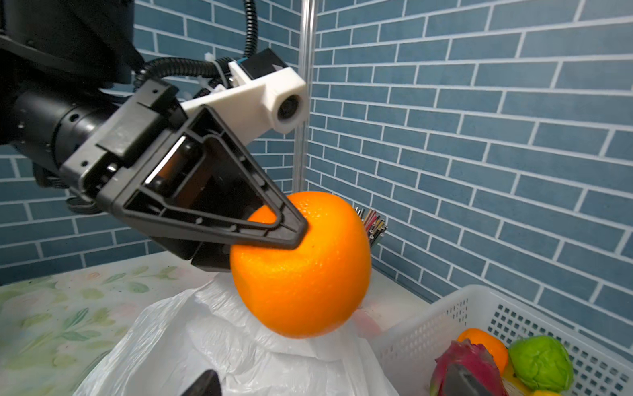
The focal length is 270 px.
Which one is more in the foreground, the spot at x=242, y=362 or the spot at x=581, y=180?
The spot at x=242, y=362.
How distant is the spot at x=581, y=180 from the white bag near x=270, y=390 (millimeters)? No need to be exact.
519 millimetres.
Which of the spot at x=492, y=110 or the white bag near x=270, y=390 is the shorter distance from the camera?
The white bag near x=270, y=390.
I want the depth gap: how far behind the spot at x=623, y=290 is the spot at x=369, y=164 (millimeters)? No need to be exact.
353 millimetres.
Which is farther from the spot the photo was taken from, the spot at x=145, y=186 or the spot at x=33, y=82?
The spot at x=33, y=82.
